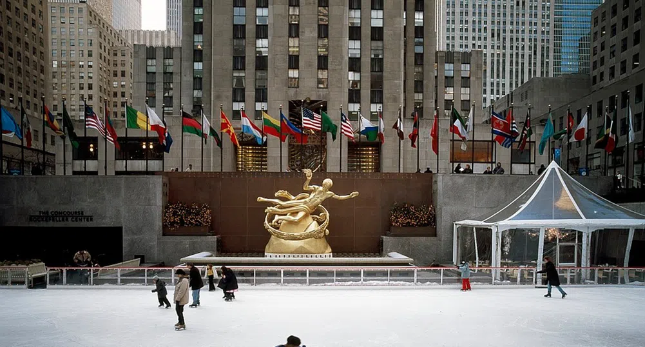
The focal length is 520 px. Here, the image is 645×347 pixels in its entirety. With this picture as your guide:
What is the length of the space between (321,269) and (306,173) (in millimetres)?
6974

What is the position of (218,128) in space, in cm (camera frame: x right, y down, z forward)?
(-946, -414, 4781)

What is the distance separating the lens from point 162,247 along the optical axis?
28266 millimetres

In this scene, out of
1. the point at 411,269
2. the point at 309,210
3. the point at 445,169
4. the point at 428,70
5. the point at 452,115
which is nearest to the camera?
the point at 411,269

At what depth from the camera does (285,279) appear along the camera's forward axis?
20.2 meters

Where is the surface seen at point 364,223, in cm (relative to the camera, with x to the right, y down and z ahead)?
(238, 284, 2983)

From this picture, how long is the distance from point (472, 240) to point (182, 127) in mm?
16961

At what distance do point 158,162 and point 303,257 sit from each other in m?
28.9

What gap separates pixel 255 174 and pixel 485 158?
1010 inches

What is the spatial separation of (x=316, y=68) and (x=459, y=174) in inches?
865

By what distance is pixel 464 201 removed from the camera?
1145 inches

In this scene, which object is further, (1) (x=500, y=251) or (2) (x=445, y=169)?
(2) (x=445, y=169)

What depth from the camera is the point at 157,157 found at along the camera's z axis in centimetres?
5000

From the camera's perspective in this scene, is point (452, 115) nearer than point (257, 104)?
Yes

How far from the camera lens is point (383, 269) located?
65.1 feet

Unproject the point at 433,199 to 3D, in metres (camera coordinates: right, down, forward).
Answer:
(6.34, 1.48, 29.80)

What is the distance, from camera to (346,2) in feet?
157

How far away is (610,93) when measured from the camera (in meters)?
59.1

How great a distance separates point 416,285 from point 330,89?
29730 mm

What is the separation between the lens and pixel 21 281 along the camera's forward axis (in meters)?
20.3

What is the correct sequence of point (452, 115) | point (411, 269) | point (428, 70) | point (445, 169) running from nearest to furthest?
point (411, 269)
point (452, 115)
point (445, 169)
point (428, 70)

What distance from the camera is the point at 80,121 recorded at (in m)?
49.3

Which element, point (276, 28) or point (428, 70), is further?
point (428, 70)
